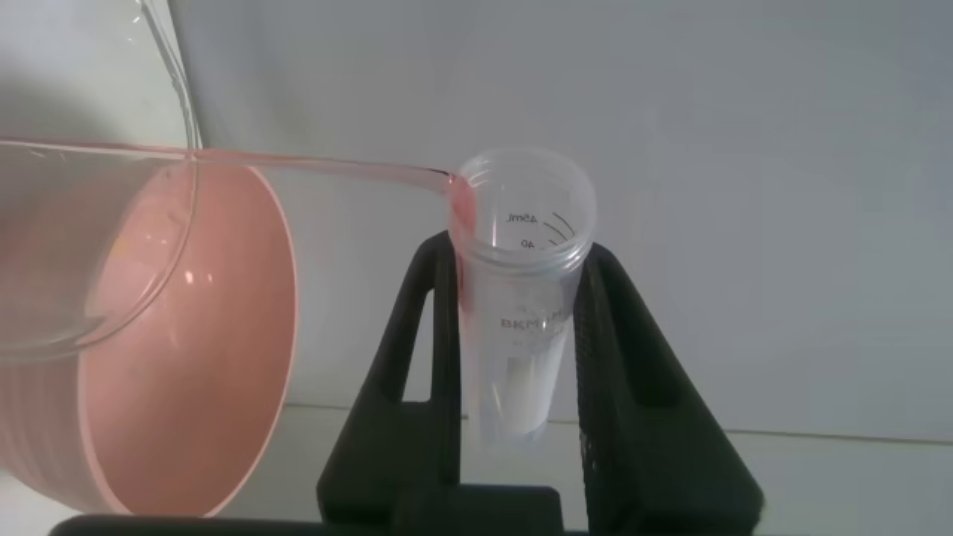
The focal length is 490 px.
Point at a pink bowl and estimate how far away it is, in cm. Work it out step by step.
Pixel: (137, 419)
Endpoints: (49, 496), (292, 257)
Size in pixels = sqrt((292 - 49)**2 + (496 - 257)**2) = 341 px
Physical size ~ 14.0 cm
Depth = focal length * physical size / size in pixels = 490 * 14.0 / 341 = 20.1 cm
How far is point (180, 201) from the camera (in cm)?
22.0
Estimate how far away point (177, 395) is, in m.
0.236
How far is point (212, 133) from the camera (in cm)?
29.3
